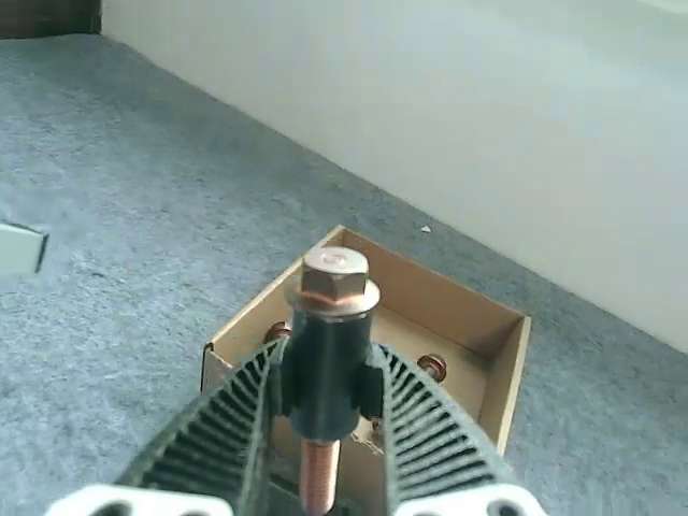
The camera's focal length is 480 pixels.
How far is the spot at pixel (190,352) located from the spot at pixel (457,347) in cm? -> ~18.7 cm
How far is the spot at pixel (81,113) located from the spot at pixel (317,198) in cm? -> ~25.8 cm
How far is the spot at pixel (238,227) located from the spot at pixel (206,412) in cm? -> ~33.3 cm
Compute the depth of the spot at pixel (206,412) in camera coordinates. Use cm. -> ~9.2 cm
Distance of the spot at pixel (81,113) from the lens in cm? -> ~49.7 cm
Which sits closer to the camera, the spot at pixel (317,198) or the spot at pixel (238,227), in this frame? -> The spot at pixel (238,227)
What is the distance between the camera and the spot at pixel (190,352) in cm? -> ~29.6 cm
